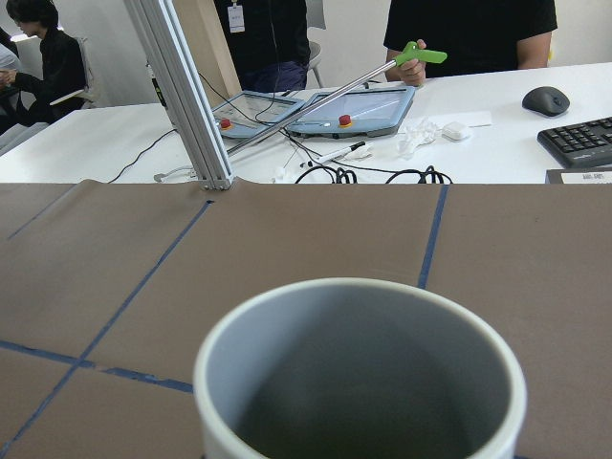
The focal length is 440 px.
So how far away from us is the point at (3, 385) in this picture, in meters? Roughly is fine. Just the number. 0.55
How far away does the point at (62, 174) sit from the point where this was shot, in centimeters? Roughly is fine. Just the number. 133
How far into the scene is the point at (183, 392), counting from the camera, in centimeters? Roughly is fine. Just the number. 48
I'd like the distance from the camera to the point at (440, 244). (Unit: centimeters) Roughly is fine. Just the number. 58
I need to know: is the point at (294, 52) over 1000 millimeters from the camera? yes
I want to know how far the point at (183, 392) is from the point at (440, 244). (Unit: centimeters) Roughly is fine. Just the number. 36
